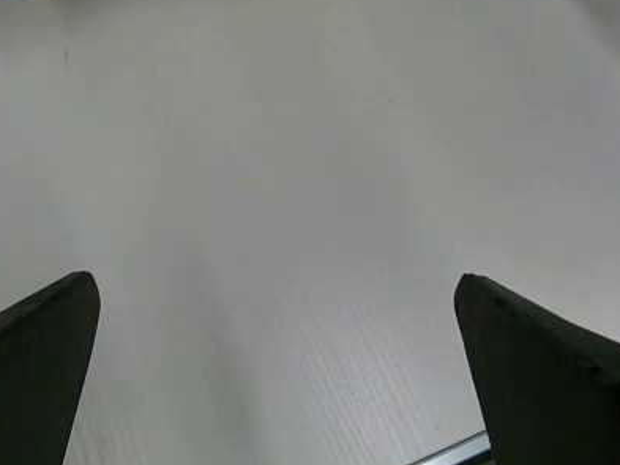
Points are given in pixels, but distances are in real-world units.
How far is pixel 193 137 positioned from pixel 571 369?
1.090 feet

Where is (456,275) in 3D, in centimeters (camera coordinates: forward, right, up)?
(39.4, 9.3, -2.7)

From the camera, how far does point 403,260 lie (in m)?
0.392

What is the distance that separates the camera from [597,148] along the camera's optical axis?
0.428m

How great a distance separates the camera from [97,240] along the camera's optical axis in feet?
1.218

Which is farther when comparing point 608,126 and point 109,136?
point 608,126

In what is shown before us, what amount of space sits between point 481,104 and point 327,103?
10.8 cm

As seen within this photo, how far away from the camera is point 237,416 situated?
0.358 metres

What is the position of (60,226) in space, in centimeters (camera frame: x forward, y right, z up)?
(37.1, -15.3, 0.4)

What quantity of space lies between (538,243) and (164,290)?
241 millimetres

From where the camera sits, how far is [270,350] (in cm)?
36.9

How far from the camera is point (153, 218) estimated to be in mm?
379

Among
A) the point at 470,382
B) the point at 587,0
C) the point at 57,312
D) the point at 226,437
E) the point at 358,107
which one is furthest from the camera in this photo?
the point at 587,0

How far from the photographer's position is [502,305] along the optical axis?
12.3cm

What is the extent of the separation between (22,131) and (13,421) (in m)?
0.326

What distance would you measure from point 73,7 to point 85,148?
10.5 cm

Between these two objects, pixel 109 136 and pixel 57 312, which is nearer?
pixel 57 312

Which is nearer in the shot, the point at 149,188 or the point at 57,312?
the point at 57,312

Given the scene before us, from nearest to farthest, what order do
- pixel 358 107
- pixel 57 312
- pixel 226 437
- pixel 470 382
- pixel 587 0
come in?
pixel 57 312
pixel 226 437
pixel 470 382
pixel 358 107
pixel 587 0

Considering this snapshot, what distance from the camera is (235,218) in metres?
0.385

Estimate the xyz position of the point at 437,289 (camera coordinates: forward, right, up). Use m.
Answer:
(0.390, 0.080, -0.035)

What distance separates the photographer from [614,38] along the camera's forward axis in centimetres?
45.2

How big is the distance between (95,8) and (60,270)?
18.1 centimetres
